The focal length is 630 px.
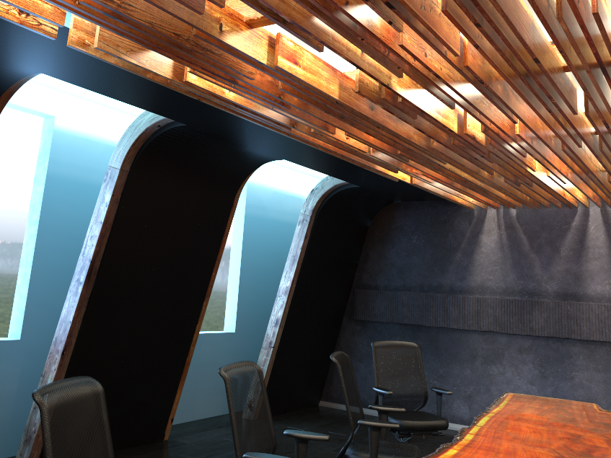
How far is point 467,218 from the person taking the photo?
9.07 m

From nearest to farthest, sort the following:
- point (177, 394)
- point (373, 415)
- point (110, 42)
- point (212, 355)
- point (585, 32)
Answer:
1. point (585, 32)
2. point (110, 42)
3. point (177, 394)
4. point (212, 355)
5. point (373, 415)

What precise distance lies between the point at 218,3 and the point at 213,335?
6471mm

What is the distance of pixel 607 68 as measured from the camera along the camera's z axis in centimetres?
331

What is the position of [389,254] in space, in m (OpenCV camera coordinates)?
(1.25, 0.37, 9.65)

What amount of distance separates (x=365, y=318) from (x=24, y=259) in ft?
16.6

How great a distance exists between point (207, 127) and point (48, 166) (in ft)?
6.57

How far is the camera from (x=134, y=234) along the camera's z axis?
6.07 metres

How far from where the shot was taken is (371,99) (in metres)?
4.03

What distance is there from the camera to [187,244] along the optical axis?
6703 mm

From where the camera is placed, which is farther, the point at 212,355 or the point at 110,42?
the point at 212,355

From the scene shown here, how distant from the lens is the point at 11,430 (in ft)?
20.6

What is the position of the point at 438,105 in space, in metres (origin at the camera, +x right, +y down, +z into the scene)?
(0.96, -0.88, 4.46)

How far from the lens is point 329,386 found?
32.7ft

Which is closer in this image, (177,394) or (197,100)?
(197,100)

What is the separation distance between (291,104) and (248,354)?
577 centimetres

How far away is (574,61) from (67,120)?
5.19m

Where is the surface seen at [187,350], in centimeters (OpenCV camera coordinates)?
(-129, 131, 717)

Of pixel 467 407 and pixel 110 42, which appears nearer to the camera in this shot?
pixel 110 42

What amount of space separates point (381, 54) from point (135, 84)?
1.99 metres

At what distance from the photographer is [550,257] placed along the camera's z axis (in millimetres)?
8424

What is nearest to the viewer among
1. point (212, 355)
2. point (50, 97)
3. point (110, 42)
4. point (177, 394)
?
point (110, 42)

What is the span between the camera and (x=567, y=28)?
2.78 m
